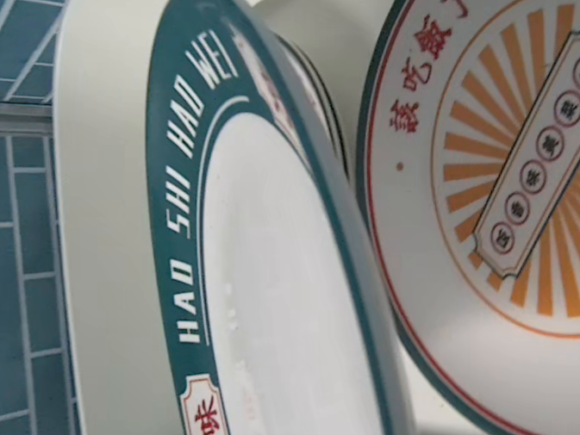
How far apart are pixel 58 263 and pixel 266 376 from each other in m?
0.71

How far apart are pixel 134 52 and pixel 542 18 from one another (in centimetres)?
28.0

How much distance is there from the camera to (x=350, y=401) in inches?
5.18

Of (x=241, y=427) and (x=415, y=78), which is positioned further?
(x=415, y=78)

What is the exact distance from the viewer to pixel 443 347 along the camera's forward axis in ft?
0.77

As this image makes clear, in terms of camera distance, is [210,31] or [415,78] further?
[415,78]

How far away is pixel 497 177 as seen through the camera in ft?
0.68

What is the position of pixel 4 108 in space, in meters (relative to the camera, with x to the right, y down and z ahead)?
(-0.337, -0.125, 0.806)

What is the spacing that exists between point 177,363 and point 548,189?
0.15m

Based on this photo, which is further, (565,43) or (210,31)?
(565,43)

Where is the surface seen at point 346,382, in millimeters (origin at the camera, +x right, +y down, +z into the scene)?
(14, 35, 132)

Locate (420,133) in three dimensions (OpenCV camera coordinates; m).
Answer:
(0.055, -0.032, 0.235)

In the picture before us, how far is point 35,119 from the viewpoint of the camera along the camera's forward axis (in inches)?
32.40

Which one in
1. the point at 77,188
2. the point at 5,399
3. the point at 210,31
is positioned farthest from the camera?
the point at 5,399

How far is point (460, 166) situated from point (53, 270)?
2.340 ft

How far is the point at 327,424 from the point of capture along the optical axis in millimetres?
145

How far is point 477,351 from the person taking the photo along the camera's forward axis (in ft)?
0.73

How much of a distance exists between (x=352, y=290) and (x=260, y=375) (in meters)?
0.11

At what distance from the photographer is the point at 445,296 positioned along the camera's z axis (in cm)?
23.2

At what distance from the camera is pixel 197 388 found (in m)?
0.22

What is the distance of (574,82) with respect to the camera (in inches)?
7.02

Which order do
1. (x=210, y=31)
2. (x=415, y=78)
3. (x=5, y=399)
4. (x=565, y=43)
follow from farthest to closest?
(x=5, y=399) > (x=415, y=78) > (x=565, y=43) > (x=210, y=31)
